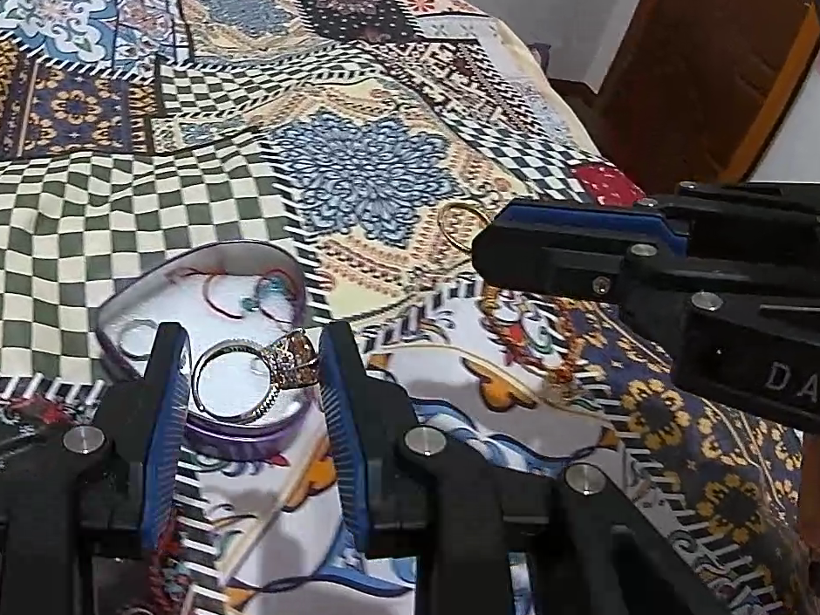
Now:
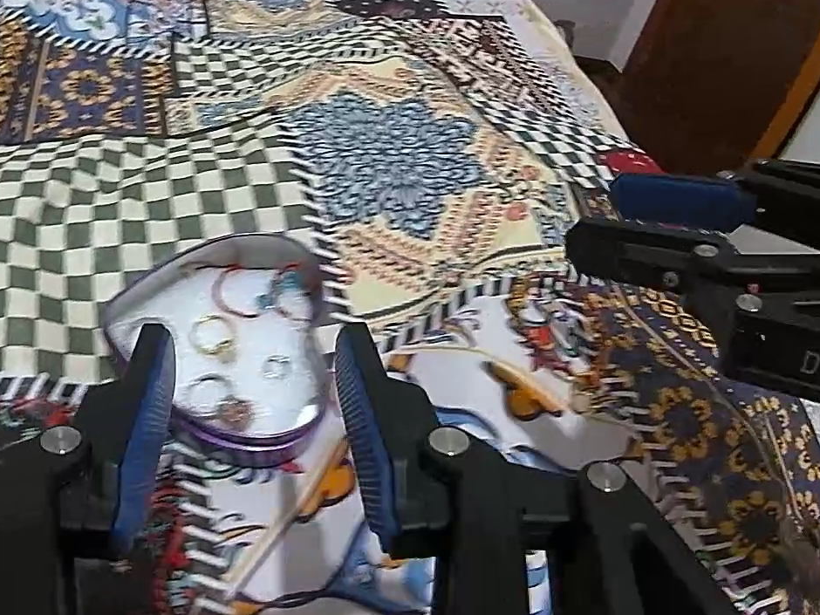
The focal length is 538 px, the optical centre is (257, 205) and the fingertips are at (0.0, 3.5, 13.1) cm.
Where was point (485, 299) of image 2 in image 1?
[459, 301]
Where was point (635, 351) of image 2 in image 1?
[605, 348]
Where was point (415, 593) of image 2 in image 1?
[401, 572]
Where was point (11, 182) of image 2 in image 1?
[6, 194]
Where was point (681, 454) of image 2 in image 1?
[655, 442]
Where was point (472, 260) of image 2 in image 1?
[446, 266]
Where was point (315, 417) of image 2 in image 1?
[299, 411]
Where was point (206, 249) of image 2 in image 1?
[191, 256]
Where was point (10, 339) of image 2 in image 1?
[6, 341]
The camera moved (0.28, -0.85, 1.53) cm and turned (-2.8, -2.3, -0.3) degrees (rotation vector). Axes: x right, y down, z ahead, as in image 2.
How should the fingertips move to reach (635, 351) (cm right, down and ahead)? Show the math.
Same point in image 1: (605, 348)
Lens distortion: too large to triangulate
Depth by eye ≈ 21.6 cm
Right of the camera ≈ 19.2 cm
Down from the camera ≈ 7.5 cm
From the fingertips = (right, down, depth) - fingertips = (19.2, 7.5, 21.6) - (0.0, 3.5, 13.1) = (19.2, 4.0, 8.5) cm
Between the fingers? no
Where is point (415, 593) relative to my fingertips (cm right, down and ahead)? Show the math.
Same point in image 1: (401, 572)
Lens distortion: too large to triangulate
Depth by eye ≈ 13.6 cm
Right of the camera ≈ 5.2 cm
Down from the camera ≈ 12.7 cm
From the fingertips = (right, down, depth) - fingertips = (5.2, 12.7, 13.6) - (0.0, 3.5, 13.1) = (5.2, 9.2, 0.5) cm
Between the fingers? no
